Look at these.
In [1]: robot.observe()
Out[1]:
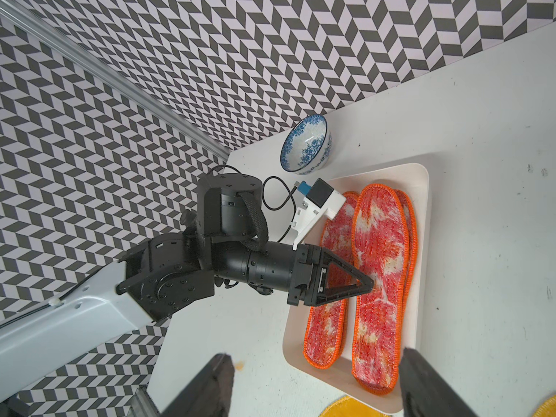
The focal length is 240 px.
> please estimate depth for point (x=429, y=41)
Around 362 millimetres.
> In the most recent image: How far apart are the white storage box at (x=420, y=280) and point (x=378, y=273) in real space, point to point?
Approximately 48 millimetres.
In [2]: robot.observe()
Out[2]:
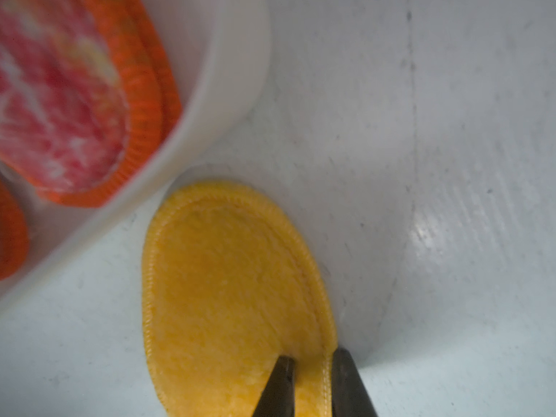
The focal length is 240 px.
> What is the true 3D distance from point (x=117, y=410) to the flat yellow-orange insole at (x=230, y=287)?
That's roughly 112 millimetres.
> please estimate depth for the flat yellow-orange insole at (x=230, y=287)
Estimated at 83 millimetres.
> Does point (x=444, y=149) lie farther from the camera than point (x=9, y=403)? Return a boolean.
false
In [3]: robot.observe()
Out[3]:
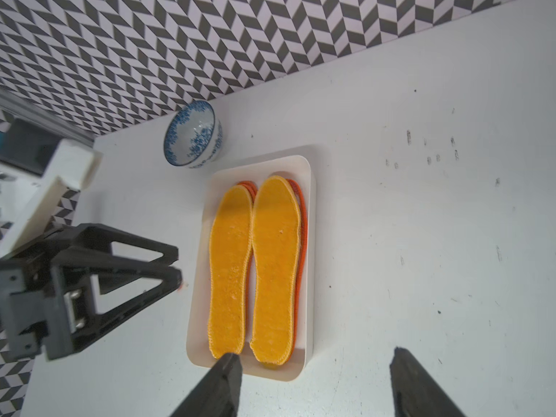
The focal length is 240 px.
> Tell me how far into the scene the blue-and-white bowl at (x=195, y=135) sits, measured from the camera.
Approximately 488 millimetres.
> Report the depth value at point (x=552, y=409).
Roughly 186 millimetres.
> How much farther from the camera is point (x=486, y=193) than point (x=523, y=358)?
Just about 53 millimetres.
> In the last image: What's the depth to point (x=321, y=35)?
Point (x=321, y=35) sits about 396 millimetres away.
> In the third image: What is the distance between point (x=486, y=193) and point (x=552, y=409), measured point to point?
It's about 196 millimetres.
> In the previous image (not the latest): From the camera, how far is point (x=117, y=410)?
The camera is 131 millimetres from point (x=117, y=410).
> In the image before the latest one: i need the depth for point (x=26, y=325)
The depth is 120 millimetres.
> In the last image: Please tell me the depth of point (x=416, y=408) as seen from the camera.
About 60 millimetres from the camera.
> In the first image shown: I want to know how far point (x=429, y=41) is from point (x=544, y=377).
They're about 413 millimetres apart.
